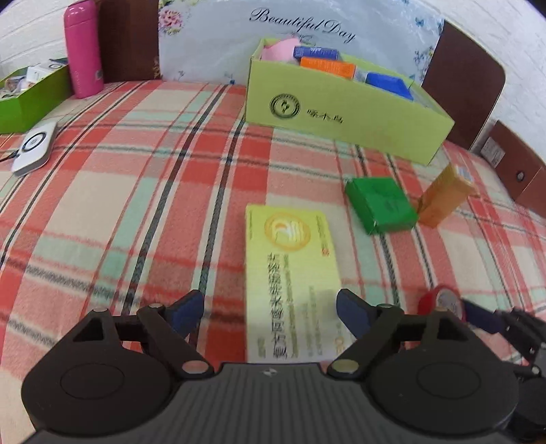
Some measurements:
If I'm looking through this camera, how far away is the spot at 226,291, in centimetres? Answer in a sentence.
The depth of the spot at 226,291 is 17.0 centimetres.

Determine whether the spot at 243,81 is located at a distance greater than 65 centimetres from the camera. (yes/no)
no

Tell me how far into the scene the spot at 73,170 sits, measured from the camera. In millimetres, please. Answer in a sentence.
The range from the camera to the spot at 73,170 is 207 millimetres.

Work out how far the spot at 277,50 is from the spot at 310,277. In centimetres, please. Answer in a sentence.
The estimated distance from the spot at 310,277 to the spot at 277,50 is 34.4 centimetres.

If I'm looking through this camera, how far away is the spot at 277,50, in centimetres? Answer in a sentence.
The distance between the lens and the spot at 277,50 is 31.8 centimetres.

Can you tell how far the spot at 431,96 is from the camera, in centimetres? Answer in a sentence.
Measured from the camera, the spot at 431,96 is 36.6 centimetres away.

